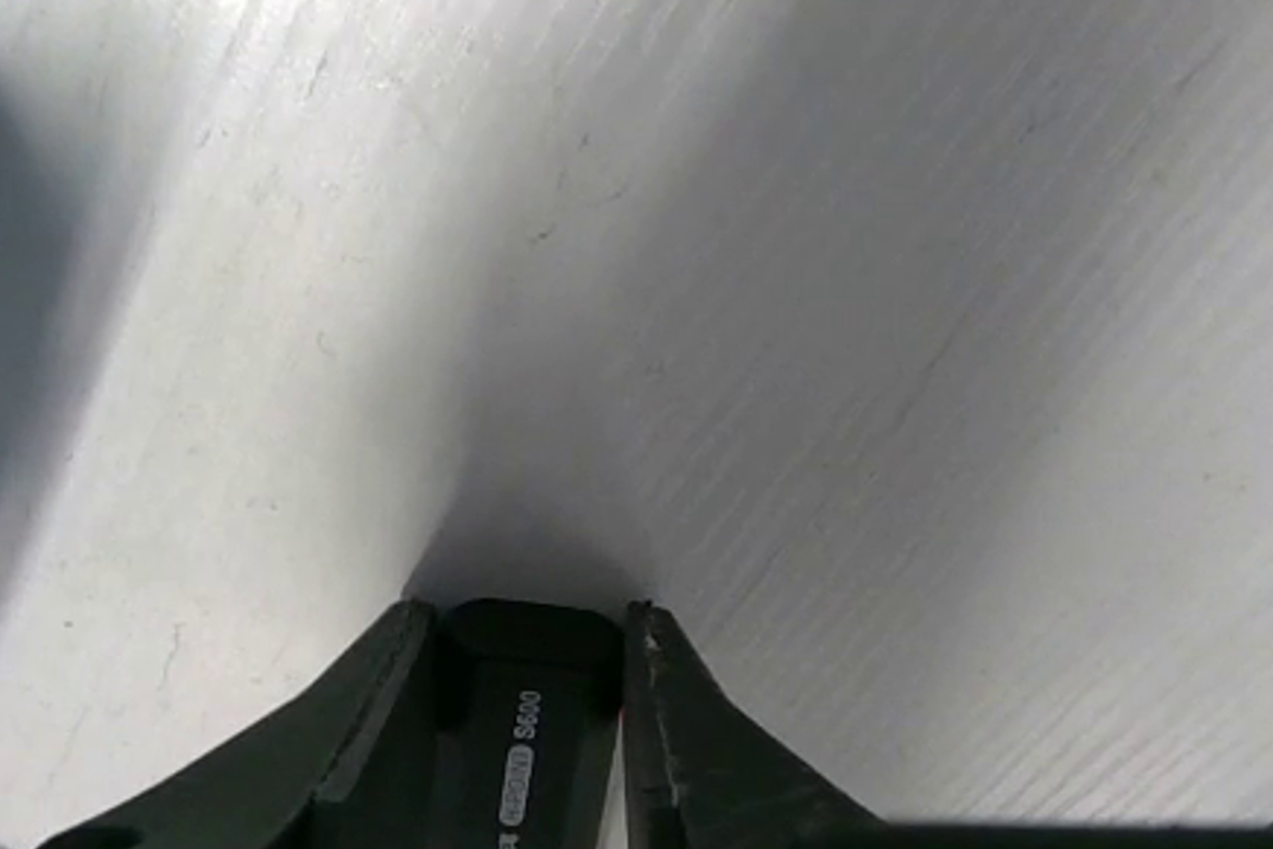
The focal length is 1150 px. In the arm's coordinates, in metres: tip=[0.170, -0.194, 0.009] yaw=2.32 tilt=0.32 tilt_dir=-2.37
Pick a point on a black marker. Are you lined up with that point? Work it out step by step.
Black marker: at (527, 669)
Going straight down, the gripper lands at: (532, 632)
Error right in the image ≈ 0.001 m
Error up in the image ≈ 0.004 m
Image right, in the arm's axes = (cos(yaw), sin(yaw)) = (cos(2.32), sin(2.32)) = (-0.681, 0.732)
Image up, in the arm's axes = (-sin(yaw), cos(yaw)) = (-0.732, -0.681)
Move = error right · image right + error up · image up = 0.001 · (-0.681, 0.732) + 0.004 · (-0.732, -0.681) = (-0.004, -0.002) m
Target = tip + move = (0.170, -0.194) + (-0.004, -0.002) = (0.166, -0.196) m
Distance to move = √((-0.004)² + (-0.002)²) = 0.004 m
Lined up (within 0.02 m)? 0.004 < 0.02, so yes
